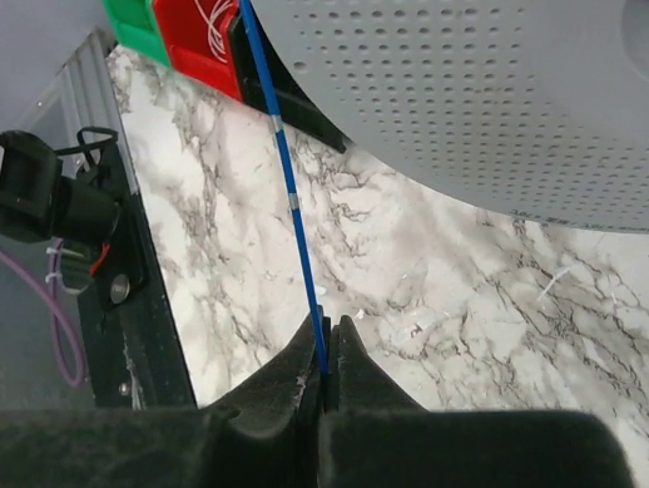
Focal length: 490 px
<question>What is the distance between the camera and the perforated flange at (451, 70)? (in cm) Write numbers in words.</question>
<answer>eleven centimetres</answer>
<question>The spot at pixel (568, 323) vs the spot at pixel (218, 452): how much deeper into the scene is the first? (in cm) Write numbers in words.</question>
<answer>twenty-four centimetres</answer>
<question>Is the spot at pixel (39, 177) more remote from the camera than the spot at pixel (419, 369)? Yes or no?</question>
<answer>yes</answer>
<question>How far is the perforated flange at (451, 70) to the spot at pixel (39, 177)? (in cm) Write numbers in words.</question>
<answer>forty-five centimetres</answer>
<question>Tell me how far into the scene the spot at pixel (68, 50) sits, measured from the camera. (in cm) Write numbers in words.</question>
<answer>seventy centimetres</answer>
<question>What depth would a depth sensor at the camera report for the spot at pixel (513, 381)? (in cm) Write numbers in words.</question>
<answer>twenty-nine centimetres</answer>
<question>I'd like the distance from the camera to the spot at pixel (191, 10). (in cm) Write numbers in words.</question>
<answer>forty-eight centimetres</answer>
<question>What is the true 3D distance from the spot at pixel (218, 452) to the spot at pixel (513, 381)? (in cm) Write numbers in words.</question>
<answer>twenty-nine centimetres</answer>
